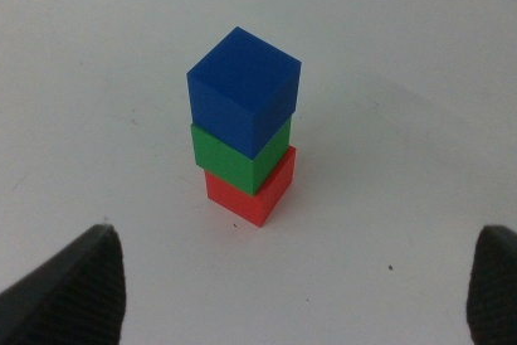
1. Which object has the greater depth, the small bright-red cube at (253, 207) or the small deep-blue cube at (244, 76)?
the small bright-red cube
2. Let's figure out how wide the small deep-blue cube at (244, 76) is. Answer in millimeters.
Close to 67 millimeters.
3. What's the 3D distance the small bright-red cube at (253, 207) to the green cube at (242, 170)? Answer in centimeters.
Just about 5.4 centimeters.
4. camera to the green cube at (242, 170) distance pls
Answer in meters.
Its depth is about 0.381 meters.
